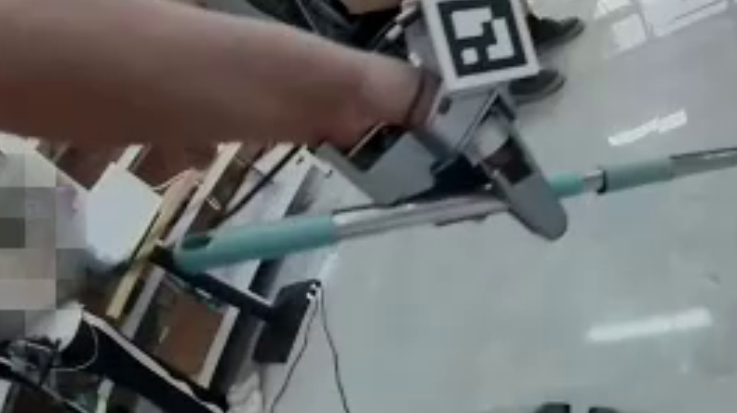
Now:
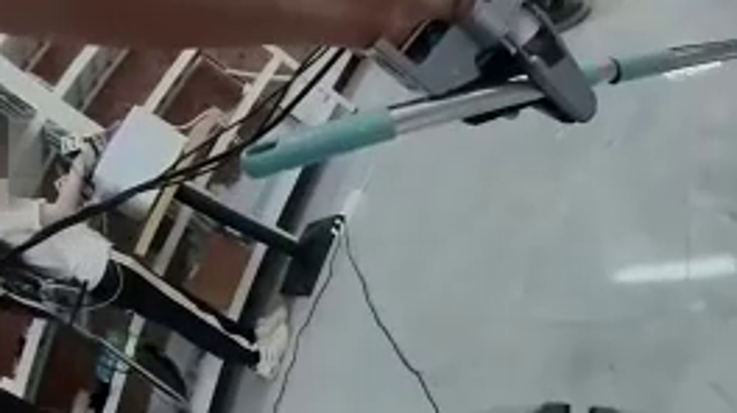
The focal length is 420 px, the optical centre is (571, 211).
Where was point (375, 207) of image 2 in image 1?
[350, 274]
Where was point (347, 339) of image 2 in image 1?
[325, 407]
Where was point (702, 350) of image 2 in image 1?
[689, 409]
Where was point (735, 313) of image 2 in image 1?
[719, 372]
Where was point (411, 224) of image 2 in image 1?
[389, 290]
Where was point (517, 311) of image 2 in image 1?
[503, 377]
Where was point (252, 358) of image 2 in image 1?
out of view
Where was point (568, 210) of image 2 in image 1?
[549, 276]
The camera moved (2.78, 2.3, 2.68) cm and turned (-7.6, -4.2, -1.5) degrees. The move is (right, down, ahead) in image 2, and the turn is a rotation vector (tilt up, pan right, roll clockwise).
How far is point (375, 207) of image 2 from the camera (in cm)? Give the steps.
Same point in image 1: (350, 274)
Lens distortion: too large to triangulate
Depth by eye ≈ 156.1 cm
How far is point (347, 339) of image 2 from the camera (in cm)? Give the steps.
Same point in image 1: (325, 407)
Lens distortion: too large to triangulate
Depth by eye ≈ 123.2 cm
